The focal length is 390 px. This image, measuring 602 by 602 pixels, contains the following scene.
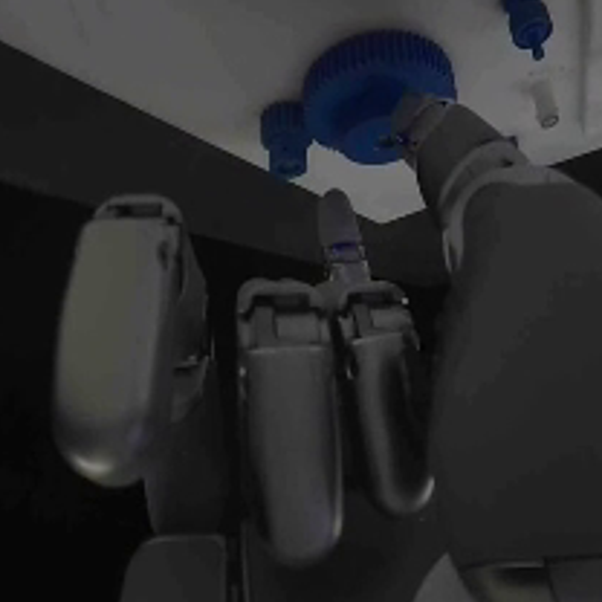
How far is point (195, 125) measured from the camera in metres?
0.163

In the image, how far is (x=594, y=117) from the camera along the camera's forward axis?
149 mm

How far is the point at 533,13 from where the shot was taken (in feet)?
0.294

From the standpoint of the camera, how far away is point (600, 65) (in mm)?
112

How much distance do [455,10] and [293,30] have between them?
55mm

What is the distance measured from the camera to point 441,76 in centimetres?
12.1

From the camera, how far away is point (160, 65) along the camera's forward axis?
0.416 ft

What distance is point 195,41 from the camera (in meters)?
0.119

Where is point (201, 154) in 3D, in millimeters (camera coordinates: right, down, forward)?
(-50, -54, 185)

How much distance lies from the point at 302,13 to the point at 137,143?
96mm

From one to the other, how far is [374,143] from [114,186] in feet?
0.468

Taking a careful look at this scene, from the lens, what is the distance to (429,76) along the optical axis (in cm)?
12.1

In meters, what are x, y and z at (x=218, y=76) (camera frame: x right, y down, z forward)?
(-0.033, -0.063, 0.136)

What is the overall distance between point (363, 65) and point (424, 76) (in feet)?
0.073

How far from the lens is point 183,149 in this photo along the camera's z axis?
17.9cm

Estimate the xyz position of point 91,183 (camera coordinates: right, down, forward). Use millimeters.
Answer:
(-115, -45, 198)
